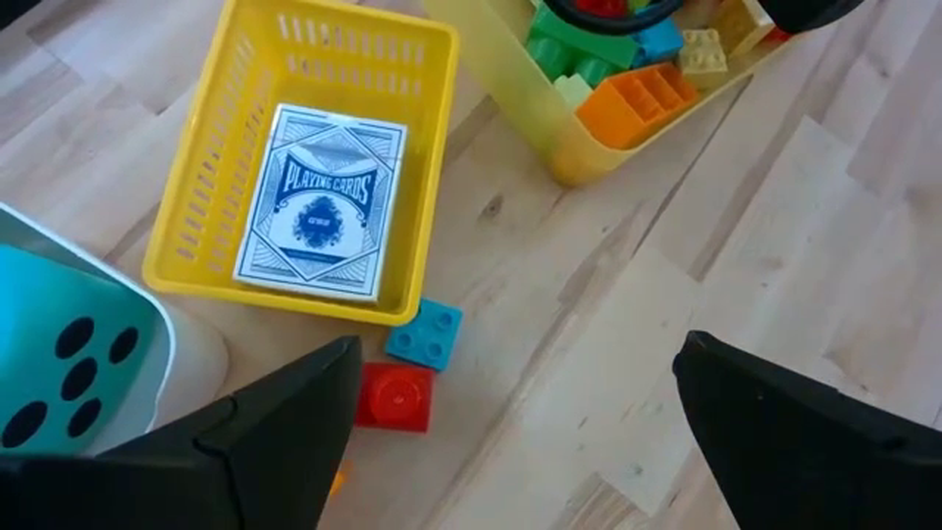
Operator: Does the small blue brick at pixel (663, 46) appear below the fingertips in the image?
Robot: No.
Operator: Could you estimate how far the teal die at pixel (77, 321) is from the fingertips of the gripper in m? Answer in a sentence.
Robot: The gap between the jaw tips and the teal die at pixel (77, 321) is about 0.172 meters.
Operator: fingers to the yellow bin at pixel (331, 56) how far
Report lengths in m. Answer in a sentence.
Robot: The distance from the fingertips to the yellow bin at pixel (331, 56) is 0.219 meters.
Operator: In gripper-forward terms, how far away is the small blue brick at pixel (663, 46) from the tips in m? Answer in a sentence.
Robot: The fingertips would draw level with the small blue brick at pixel (663, 46) after a forward move of 0.214 meters.
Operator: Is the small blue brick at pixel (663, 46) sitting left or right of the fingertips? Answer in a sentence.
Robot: Compared with the jaws, the small blue brick at pixel (663, 46) is off to the right.
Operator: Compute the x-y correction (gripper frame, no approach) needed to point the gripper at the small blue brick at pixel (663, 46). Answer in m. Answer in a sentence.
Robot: To center the small blue brick at pixel (663, 46) on the tool axis, the gripper moves 0.101 meters to the right and 0.084 meters up.
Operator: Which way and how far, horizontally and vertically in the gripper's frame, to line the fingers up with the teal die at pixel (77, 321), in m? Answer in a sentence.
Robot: The in-plane displacement from the gripper axis to the teal die at pixel (77, 321) amounts to 0.159 meters to the left and 0.023 meters down.
